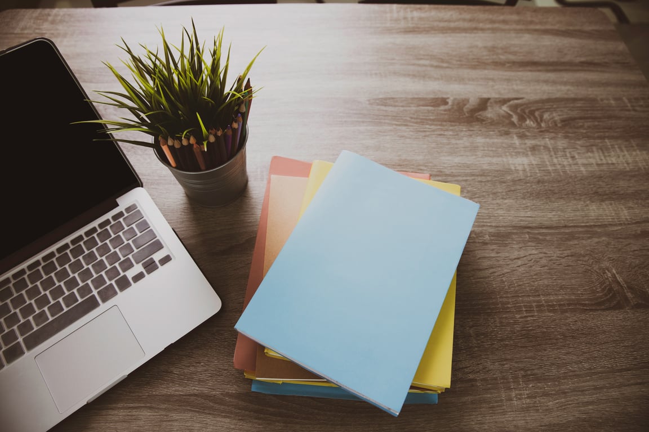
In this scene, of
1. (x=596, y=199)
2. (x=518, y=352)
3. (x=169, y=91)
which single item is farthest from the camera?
(x=596, y=199)

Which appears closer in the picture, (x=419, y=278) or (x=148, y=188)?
(x=419, y=278)

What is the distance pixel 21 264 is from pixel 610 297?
881 millimetres

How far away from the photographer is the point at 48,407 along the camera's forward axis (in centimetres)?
49

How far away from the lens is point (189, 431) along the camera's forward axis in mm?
499

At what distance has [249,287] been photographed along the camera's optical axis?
56 centimetres

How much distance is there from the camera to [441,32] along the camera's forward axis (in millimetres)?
815

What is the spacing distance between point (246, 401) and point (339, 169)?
0.36 meters

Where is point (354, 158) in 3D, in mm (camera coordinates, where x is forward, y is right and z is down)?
(605, 48, -90)

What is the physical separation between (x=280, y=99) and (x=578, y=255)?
1.90ft

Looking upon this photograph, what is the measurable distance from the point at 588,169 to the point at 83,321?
0.85 meters

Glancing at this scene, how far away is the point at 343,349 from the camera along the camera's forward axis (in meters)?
0.48

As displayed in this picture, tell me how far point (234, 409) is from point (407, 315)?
0.26 m

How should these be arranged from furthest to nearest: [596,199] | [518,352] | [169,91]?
[596,199] > [518,352] > [169,91]

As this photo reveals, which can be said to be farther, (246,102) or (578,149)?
(578,149)

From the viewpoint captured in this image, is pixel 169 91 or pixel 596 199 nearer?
pixel 169 91

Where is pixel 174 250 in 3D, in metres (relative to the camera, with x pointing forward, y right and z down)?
(0.57, -0.22, 0.05)

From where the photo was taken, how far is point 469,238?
24.6 inches

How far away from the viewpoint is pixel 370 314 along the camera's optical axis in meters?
0.50

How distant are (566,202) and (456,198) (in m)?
0.23

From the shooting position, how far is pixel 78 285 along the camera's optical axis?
54 cm

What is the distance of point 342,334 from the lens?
0.49m

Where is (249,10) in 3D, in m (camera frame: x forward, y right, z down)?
(0.82, -0.16, -0.44)
